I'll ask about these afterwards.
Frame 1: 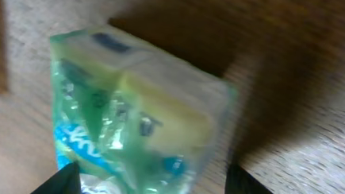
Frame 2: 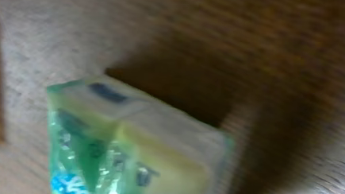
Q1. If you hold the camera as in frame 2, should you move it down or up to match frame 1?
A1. down

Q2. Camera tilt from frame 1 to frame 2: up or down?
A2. up

